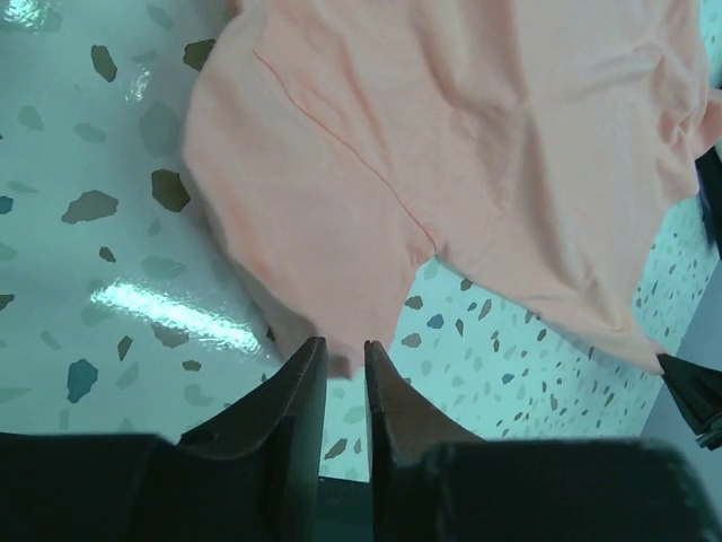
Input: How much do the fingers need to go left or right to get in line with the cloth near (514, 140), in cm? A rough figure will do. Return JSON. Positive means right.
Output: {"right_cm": 12}
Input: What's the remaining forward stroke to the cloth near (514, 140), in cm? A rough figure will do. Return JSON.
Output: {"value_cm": 22}
